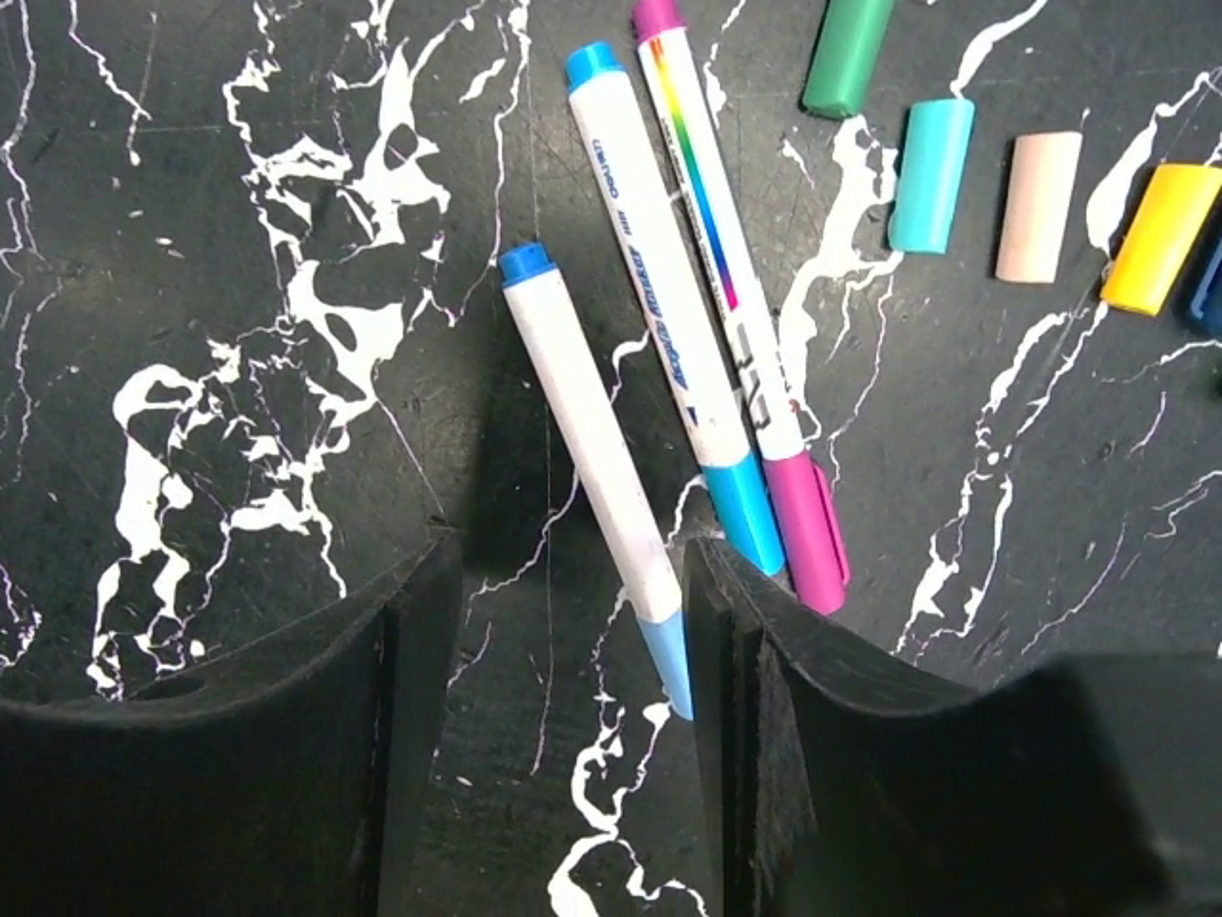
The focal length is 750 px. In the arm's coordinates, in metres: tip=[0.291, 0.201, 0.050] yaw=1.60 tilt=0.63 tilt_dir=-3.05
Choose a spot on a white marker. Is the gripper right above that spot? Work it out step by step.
White marker: pixel (537, 295)
Where the gripper would land: (581, 497)
Error right in the picture ~ -0.009 m
Error up in the picture ~ 0.048 m
Picture right, in the arm's axes = (cos(yaw), sin(yaw)) = (cos(1.60), sin(1.60)) = (-0.029, 1.000)
Picture up, in the arm's axes = (-sin(yaw), cos(yaw)) = (-1.000, -0.029)
Move = error right * picture right + error up * picture up = -0.009 * (-0.029, 1.000) + 0.048 * (-1.000, -0.029) = (-0.048, -0.010) m
Goal = tip + move = (0.291, 0.201) + (-0.048, -0.010) = (0.243, 0.191) m
Distance to move = sqrt((-0.048)**2 + (-0.010)**2) = 0.049 m
Lined up (within 0.02 m)? 0.049 >= 0.02, so no
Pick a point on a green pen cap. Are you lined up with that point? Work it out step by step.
Green pen cap: pixel (837, 94)
Where the gripper would land: (581, 497)
Error right in the picture ~ 0.053 m
Error up in the picture ~ 0.089 m
Picture right, in the arm's axes = (cos(yaw), sin(yaw)) = (cos(1.60), sin(1.60)) = (-0.029, 1.000)
Picture up, in the arm's axes = (-sin(yaw), cos(yaw)) = (-1.000, -0.029)
Move = error right * picture right + error up * picture up = 0.053 * (-0.029, 1.000) + 0.089 * (-1.000, -0.029) = (-0.091, 0.050) m
Goal = tip + move = (0.291, 0.201) + (-0.091, 0.050) = (0.200, 0.251) m
Distance to move = sqrt((-0.091)**2 + 0.050**2) = 0.104 m
Lined up (within 0.02 m)? 0.104 >= 0.02, so no
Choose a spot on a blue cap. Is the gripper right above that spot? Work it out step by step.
Blue cap: pixel (940, 125)
Where the gripper would land: (581, 497)
Error right in the picture ~ 0.074 m
Error up in the picture ~ 0.084 m
Picture right, in the arm's axes = (cos(yaw), sin(yaw)) = (cos(1.60), sin(1.60)) = (-0.029, 1.000)
Picture up, in the arm's axes = (-sin(yaw), cos(yaw)) = (-1.000, -0.029)
Move = error right * picture right + error up * picture up = 0.074 * (-0.029, 1.000) + 0.084 * (-1.000, -0.029) = (-0.086, 0.072) m
Goal = tip + move = (0.291, 0.201) + (-0.086, 0.072) = (0.205, 0.273) m
Distance to move = sqrt((-0.086)**2 + 0.072**2) = 0.112 m
Lined up (within 0.02 m)? 0.112 >= 0.02, so no
